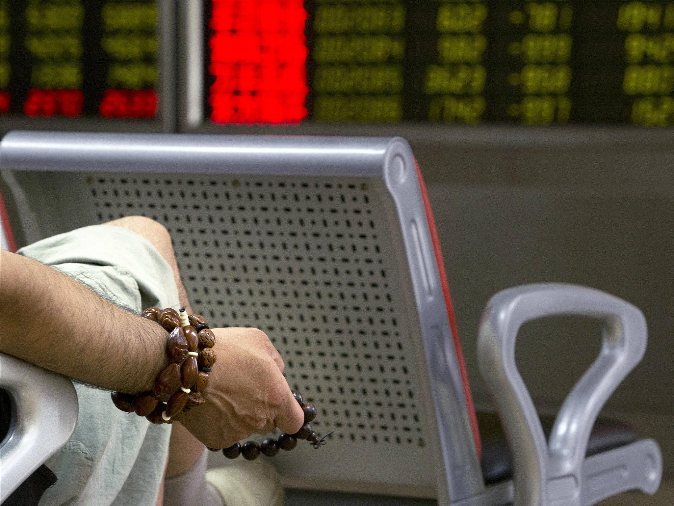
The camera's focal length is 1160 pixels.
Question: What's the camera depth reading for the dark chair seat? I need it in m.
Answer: 1.69 meters.

